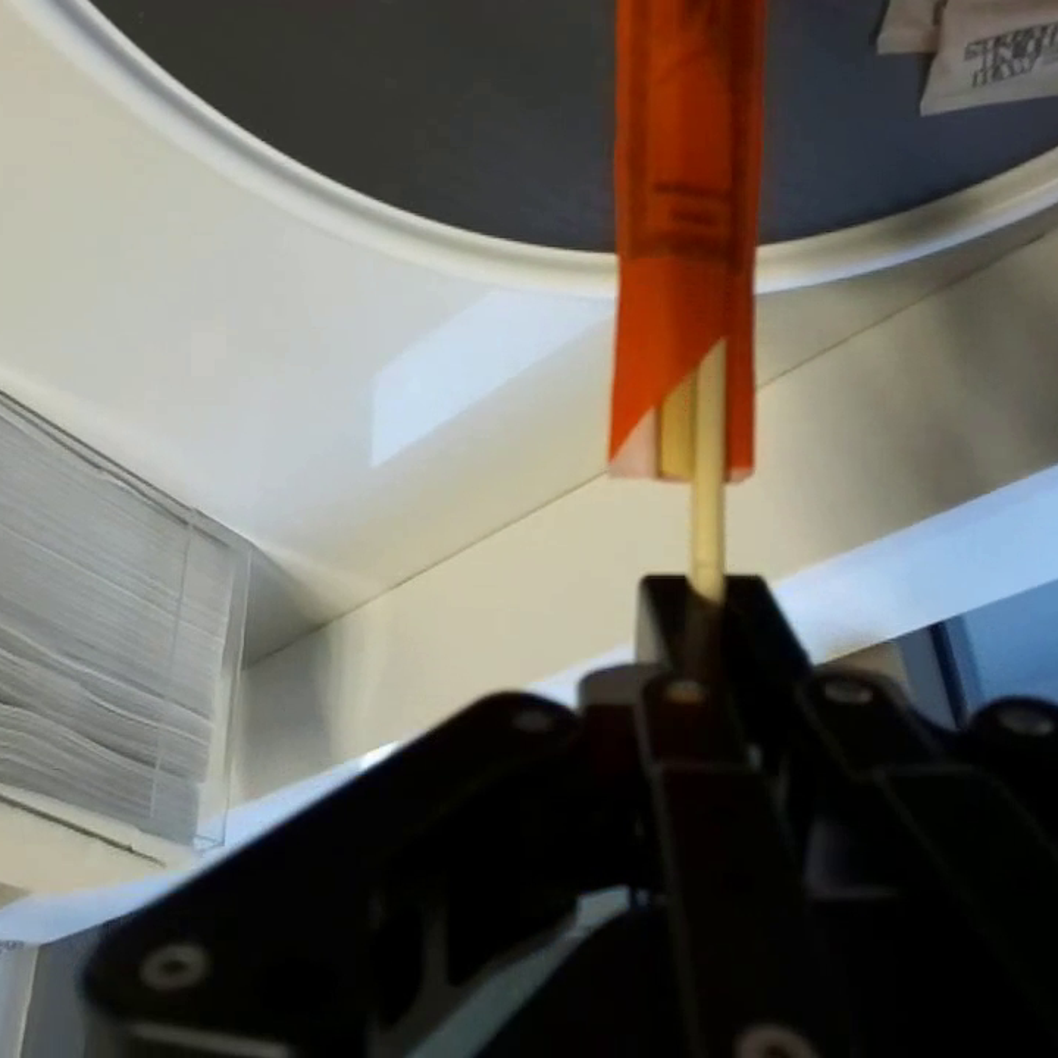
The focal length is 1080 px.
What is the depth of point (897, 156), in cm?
38.1
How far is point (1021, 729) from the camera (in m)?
0.118
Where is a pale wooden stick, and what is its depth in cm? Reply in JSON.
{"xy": [709, 401], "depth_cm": 15.6}
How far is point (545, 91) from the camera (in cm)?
35.4
